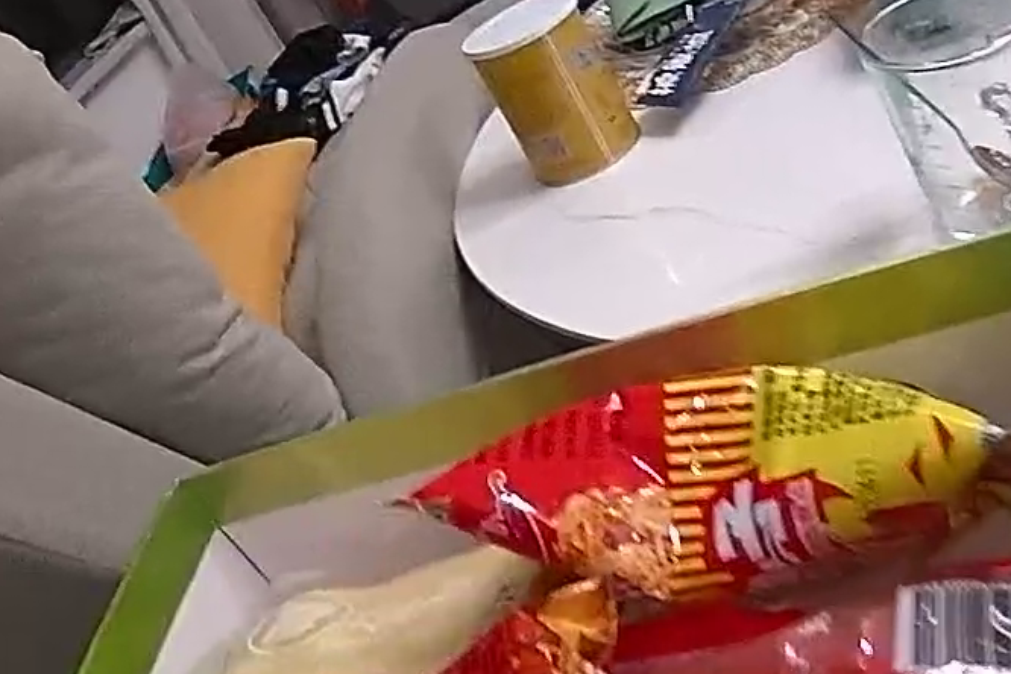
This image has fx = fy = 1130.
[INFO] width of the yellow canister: 0.078 m
